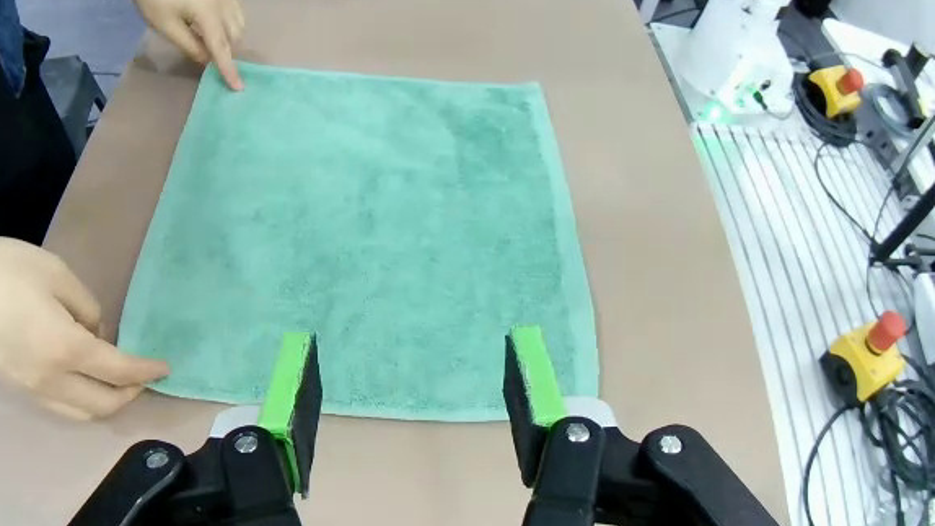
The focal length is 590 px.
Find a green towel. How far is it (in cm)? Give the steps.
Location: (386, 217)
Edge pixels: (149, 230), (580, 258)
Apparent size = √((580 − 149)² + (258 − 230)²) = 432 px
Physical size ≈ 35.0 cm
Depth = focal length × physical size / apparent size = 590 × 35.0 / 432 = 47.8 cm
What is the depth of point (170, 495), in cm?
9.0
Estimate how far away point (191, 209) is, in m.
0.46
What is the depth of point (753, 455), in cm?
36.5
